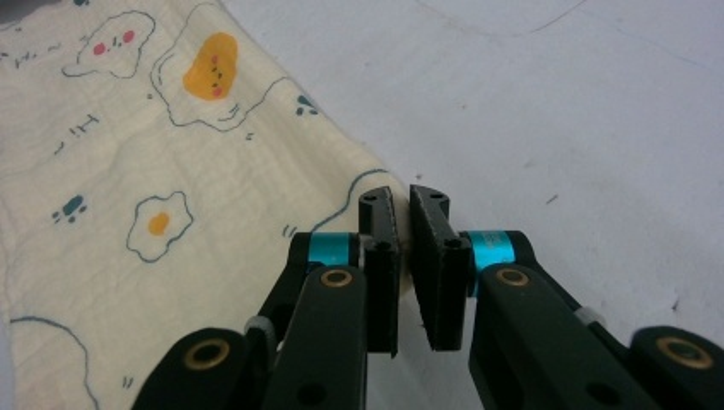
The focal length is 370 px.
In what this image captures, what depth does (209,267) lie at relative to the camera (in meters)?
0.136

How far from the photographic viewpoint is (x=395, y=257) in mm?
77

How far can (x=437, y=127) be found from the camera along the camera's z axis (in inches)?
5.64

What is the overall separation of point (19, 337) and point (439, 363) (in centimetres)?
15.6

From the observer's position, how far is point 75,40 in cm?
23.8

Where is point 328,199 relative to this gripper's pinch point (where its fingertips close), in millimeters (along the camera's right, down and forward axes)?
(-20, -8, 14)

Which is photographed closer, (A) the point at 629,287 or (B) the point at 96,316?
(A) the point at 629,287

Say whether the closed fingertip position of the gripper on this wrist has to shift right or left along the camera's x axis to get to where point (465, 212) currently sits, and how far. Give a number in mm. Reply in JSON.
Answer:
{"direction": "right", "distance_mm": 26}

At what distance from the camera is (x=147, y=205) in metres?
0.157

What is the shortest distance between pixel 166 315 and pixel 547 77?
16.7cm

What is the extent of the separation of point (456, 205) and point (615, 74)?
0.263 feet

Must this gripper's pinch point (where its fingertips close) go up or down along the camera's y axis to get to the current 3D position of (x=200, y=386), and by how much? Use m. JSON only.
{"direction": "down", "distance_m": 0.018}

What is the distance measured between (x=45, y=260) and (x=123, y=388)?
0.244 ft

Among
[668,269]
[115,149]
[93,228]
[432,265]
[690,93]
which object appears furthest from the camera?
[115,149]

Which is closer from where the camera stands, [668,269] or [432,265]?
[432,265]

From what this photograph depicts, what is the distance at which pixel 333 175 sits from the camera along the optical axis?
13.5cm

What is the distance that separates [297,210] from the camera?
0.451 feet

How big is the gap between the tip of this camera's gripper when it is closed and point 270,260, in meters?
0.047

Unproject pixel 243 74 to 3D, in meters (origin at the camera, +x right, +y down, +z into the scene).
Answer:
(-0.058, -0.064, 0.183)

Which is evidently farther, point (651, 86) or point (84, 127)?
point (84, 127)

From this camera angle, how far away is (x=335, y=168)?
0.446 ft

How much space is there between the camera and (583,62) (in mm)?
143

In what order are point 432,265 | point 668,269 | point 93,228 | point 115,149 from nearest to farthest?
point 432,265 → point 668,269 → point 93,228 → point 115,149

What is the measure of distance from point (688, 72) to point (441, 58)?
8.8 cm

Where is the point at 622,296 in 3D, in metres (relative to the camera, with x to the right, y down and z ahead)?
(0.073, 0.026, 0.103)

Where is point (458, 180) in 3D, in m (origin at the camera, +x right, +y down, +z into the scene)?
(0.034, -0.009, 0.131)
